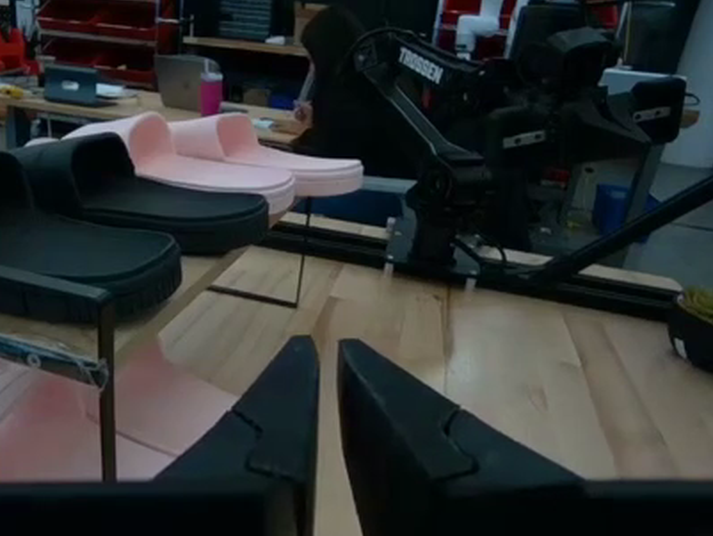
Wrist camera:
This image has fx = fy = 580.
1. Camera-to-pixel (x=534, y=166) range? Round it. Tell me briefly.
Roughly 59 cm from the viewpoint.
2. Depth-wise, pixel (x=45, y=321) or pixel (x=459, y=2): which comes first? Tell me briefly.
The nearer one is pixel (x=45, y=321).
3. Please compare pixel (x=459, y=0) and pixel (x=16, y=159) and say which is nearer to the camera. Tell me briefly.
Pixel (x=16, y=159) is nearer the lens.
4. what depth is pixel (x=269, y=246) at
Round it. Tell me briefly.
I'd say 83 cm.
5. Camera distance of pixel (x=432, y=479)? Round it. Tell me briefly.
Roughly 6 cm.
